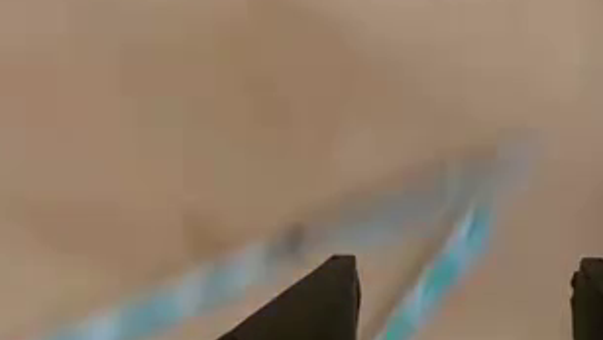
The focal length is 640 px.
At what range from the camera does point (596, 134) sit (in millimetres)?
232

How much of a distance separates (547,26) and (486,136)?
0.046 meters

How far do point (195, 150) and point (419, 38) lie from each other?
8.9 centimetres

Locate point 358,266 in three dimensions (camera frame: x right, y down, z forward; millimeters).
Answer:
(23, 37, 246)

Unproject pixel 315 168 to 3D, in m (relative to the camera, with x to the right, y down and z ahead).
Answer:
(0.006, -0.001, 0.236)

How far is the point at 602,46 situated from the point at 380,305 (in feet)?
0.432

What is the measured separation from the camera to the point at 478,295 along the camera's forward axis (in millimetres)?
250

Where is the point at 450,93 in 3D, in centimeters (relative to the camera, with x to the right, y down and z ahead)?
(5.5, -2.8, 22.8)

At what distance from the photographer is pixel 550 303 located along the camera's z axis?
0.251 meters

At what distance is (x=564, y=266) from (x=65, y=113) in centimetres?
19.7

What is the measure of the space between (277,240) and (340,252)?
0.080 ft

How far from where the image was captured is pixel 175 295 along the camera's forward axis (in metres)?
0.250

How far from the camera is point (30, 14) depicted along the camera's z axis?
0.732ft

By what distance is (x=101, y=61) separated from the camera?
0.744ft

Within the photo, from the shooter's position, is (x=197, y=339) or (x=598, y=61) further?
(x=197, y=339)

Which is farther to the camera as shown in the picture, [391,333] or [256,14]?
[391,333]

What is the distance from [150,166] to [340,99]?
0.072m

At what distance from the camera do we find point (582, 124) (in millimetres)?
231

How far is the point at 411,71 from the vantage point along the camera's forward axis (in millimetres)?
226

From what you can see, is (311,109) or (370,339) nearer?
(311,109)

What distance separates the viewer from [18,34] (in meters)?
0.225
